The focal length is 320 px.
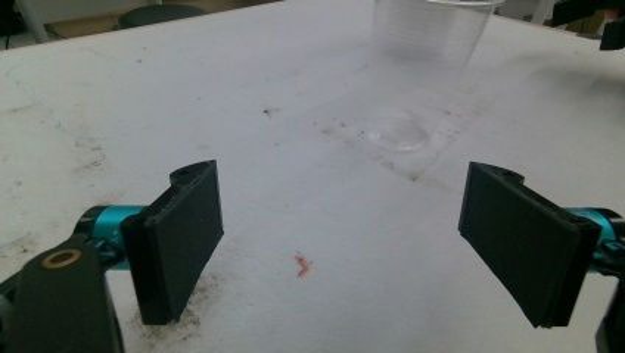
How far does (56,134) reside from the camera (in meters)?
0.208

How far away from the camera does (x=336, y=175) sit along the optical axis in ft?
0.635

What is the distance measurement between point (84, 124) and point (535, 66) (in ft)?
1.489

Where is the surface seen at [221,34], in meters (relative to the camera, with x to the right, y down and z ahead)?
(-0.108, -0.169, 0.378)

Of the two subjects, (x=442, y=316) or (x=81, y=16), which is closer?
(x=442, y=316)

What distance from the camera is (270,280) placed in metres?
0.137

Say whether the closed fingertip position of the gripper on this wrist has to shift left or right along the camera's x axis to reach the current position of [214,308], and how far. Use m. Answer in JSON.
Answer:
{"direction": "left", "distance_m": 0.048}

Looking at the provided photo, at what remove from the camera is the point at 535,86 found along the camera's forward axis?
324 millimetres

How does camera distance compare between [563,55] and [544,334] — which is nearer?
[544,334]

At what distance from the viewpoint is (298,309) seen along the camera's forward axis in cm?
12.8

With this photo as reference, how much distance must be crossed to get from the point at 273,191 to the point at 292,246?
39 mm

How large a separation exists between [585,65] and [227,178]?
0.452 meters

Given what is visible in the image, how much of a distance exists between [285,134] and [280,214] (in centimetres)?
7.5

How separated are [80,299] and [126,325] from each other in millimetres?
83

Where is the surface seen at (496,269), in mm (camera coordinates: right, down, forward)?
(51, 26, 88)

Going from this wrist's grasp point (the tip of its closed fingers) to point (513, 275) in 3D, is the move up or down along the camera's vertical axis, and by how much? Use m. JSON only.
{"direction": "down", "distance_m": 0.018}

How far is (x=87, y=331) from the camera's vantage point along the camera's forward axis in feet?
0.150

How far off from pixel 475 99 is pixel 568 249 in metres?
0.257

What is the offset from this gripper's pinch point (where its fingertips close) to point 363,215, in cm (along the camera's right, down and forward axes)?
(1.7, 1.3, 5.7)

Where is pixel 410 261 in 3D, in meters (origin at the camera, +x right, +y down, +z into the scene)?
(0.046, 0.040, 0.150)

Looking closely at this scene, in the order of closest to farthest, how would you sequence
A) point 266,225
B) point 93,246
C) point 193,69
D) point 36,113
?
point 93,246 → point 266,225 → point 36,113 → point 193,69

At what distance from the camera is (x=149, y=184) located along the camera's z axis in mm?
177

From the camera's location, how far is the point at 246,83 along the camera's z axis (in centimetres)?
28.2

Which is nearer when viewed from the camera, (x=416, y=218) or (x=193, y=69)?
(x=416, y=218)

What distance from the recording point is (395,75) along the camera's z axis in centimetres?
31.8

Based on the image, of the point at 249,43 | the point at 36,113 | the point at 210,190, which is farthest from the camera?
the point at 249,43

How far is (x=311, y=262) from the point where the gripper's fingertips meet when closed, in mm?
46
